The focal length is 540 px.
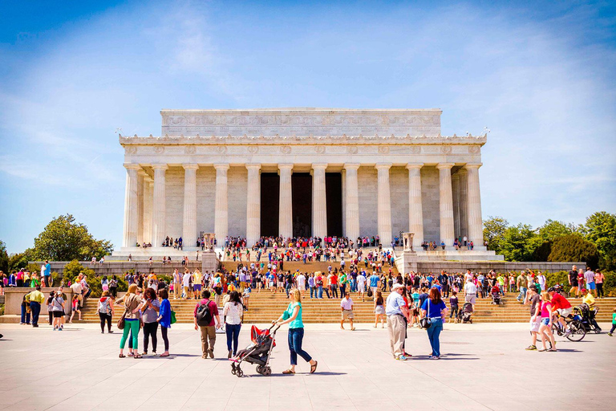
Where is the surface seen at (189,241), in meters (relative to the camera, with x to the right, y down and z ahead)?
(-11.58, 3.49, 53.31)

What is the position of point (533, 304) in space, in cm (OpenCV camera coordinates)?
(745, 327, 1797)

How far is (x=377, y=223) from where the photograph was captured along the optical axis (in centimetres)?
5697

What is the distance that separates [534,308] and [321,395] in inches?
449

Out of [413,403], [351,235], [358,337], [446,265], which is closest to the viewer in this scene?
[413,403]

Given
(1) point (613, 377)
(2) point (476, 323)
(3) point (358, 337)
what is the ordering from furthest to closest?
(2) point (476, 323) > (3) point (358, 337) > (1) point (613, 377)

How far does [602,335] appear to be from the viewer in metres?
20.1

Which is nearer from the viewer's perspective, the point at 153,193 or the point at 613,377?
the point at 613,377

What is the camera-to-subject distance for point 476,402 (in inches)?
340

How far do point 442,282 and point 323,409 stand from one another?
25.9m

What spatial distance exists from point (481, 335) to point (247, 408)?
1491 centimetres

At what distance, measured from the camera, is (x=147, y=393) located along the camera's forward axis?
9383 mm

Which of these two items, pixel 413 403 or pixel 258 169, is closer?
pixel 413 403

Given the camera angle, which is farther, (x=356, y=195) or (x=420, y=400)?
(x=356, y=195)

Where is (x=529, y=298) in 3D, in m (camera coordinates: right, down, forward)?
(8.28, 3.46, 20.33)

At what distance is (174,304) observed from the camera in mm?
29438

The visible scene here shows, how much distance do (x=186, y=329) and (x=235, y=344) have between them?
10.7 metres

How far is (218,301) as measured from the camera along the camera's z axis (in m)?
27.2

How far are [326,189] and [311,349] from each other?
1995 inches

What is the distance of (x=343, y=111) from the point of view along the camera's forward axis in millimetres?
58094

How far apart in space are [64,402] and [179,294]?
2689 centimetres

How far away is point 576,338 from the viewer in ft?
61.3

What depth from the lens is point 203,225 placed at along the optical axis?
189 feet
